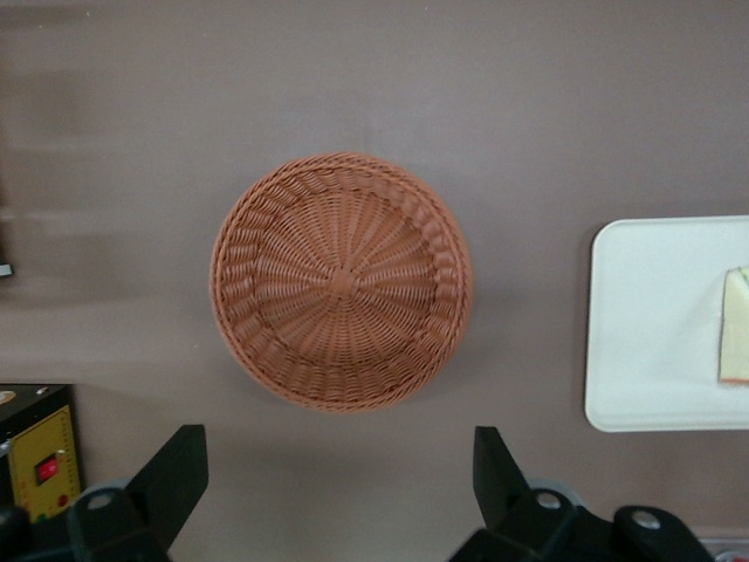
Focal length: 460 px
Sideways distance, fingertips to the basket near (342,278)?

0.028 m left

Tell me the distance from the camera to the basket.

about 0.544 m

